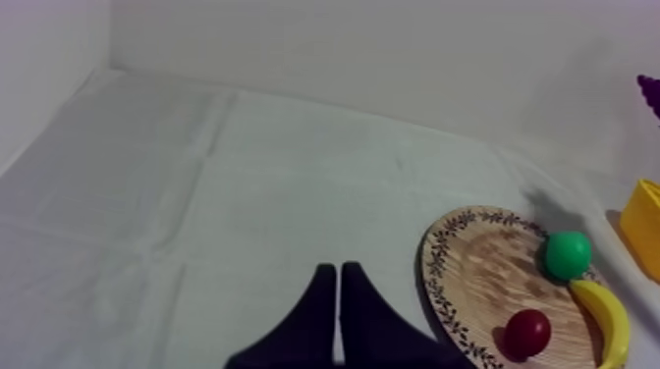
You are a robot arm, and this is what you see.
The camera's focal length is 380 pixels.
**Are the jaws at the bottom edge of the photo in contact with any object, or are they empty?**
They appear empty.

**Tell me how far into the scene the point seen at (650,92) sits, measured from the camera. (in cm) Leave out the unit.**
50.1

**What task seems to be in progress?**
Possibly picking or placing toy-like produce.

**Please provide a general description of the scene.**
A pale, creased covering extends over the work surface, with a light backdrop behind it. On the right is a round, wood-toned plate with a leafy border, holding a green item, a dark red item and a yellow banana-shaped item. A yellow object and part of a purple object are visible at the right edge, and dark gripper jaws enter from the bottom.

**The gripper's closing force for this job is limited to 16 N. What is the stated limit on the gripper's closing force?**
16 N.

